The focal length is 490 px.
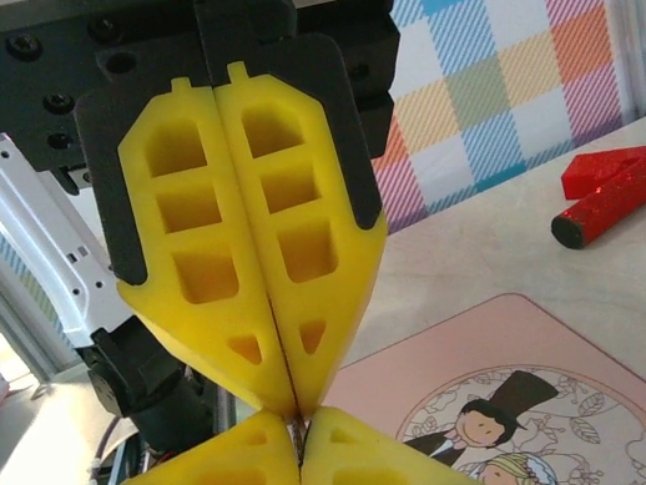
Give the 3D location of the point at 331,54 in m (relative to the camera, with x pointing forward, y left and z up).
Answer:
(0.098, -0.001, 0.037)

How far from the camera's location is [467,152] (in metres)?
0.79

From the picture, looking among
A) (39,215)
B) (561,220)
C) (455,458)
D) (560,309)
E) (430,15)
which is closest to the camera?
(455,458)

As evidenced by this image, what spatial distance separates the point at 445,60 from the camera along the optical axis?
73.3 centimetres

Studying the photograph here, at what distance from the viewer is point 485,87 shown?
0.76 meters

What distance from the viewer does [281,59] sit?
0.317 ft

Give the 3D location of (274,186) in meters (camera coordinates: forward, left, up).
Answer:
(0.094, 0.009, 0.011)

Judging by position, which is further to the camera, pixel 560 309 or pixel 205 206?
pixel 560 309

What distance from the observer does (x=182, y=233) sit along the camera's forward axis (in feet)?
0.29

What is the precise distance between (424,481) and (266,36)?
3.36 inches

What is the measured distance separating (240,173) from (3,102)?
6.0 cm

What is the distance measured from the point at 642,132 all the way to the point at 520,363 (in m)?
0.57

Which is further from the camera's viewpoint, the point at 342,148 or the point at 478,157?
the point at 478,157

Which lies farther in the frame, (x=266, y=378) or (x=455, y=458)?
(x=455, y=458)

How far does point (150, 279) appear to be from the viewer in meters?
0.09

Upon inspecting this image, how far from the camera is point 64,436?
56.1cm

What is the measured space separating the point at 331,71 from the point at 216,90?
2.3 centimetres

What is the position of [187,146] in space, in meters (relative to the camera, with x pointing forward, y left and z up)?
(0.096, 0.027, 0.019)

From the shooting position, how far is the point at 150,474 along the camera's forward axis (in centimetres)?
6.7

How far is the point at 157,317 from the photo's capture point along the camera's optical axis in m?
0.09

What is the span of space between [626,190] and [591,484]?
39.7cm

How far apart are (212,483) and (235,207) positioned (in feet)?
0.15

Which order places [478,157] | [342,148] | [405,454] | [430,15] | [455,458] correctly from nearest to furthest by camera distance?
[405,454]
[342,148]
[455,458]
[430,15]
[478,157]
